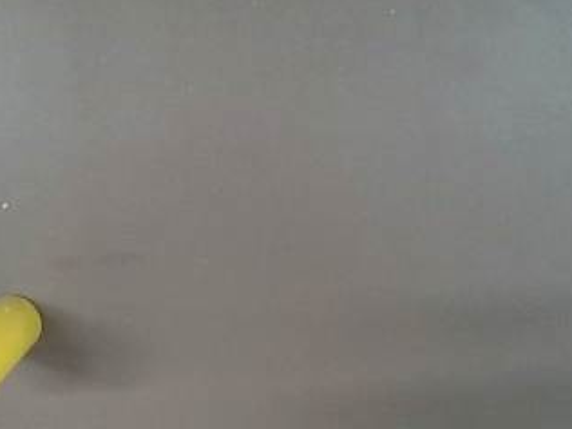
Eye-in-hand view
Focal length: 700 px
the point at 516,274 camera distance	0.575 m
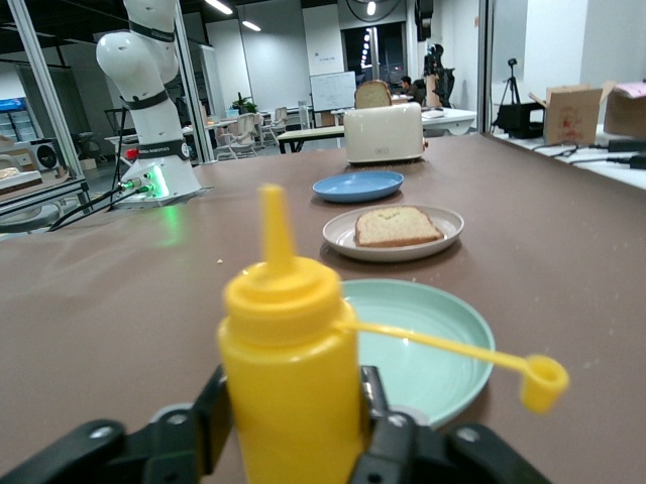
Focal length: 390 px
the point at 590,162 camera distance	0.900 m
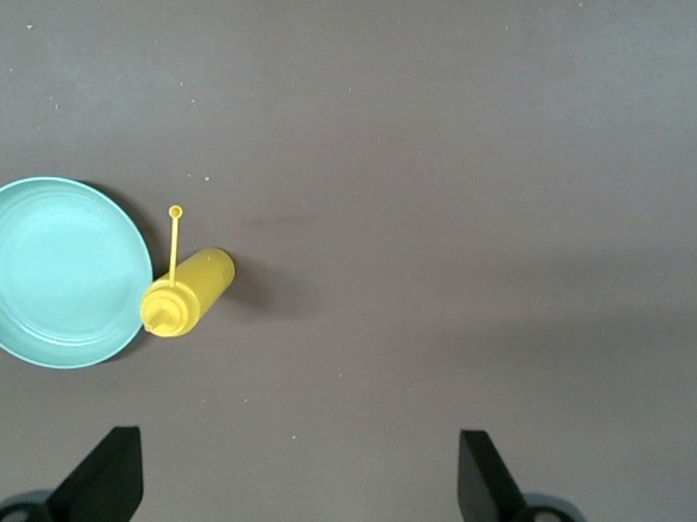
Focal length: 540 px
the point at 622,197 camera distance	0.543 m
